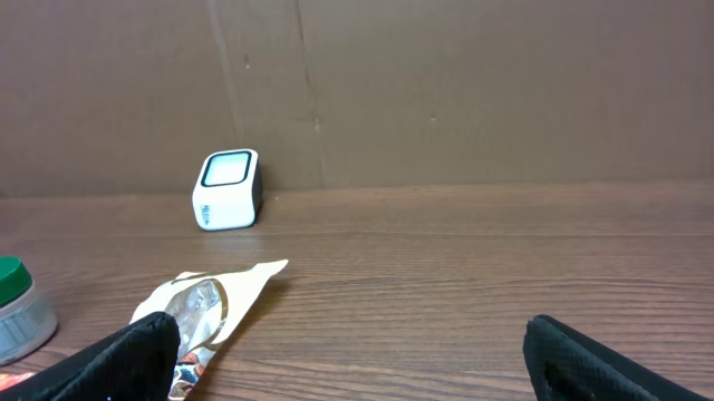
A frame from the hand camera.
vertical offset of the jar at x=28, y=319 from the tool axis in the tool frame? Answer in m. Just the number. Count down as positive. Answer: 0.17
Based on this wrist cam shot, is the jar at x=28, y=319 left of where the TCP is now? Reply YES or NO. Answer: YES.
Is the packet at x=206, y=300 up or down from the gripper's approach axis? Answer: down
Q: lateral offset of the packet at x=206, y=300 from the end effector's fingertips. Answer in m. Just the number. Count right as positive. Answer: -0.14
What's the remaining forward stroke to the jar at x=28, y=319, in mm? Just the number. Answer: 188
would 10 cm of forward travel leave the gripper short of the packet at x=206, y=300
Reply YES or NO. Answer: YES.
